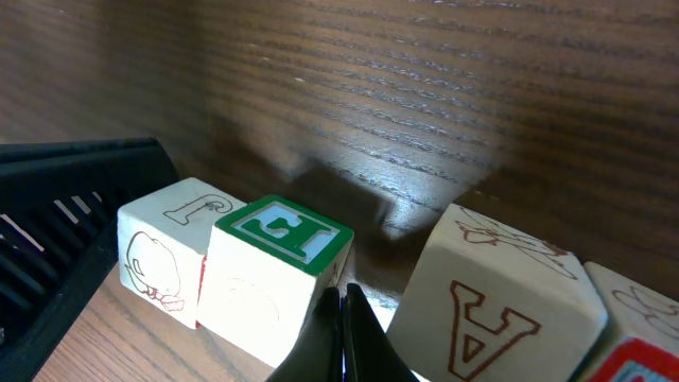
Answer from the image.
Depth reading at pixel 84,313?
(A) 0.189 m
(B) 0.133 m
(A) 0.189 m
Looking at this photo, what's the depth of pixel 164,305?
(A) 0.053 m
(B) 0.027 m
(C) 0.106 m
(D) 0.013 m
(C) 0.106 m
How far from the camera would you say pixel 281,173 is?
(A) 0.058 m
(B) 0.030 m
(C) 0.114 m
(D) 0.015 m
(C) 0.114 m
is pixel 253,194 more distant from the lens than pixel 51,141
(A) Yes
(B) No
(B) No
Between pixel 239,190 and pixel 281,173, how far is it?
0.020 m
I want to know how far pixel 46,329 is from the camera.
(A) 0.155 m
(B) 0.063 m
(C) 0.098 m
(C) 0.098 m
Tell me the distance from the camera to pixel 239,190.
(A) 0.123 m
(B) 0.058 m
(C) 0.262 m
(A) 0.123 m
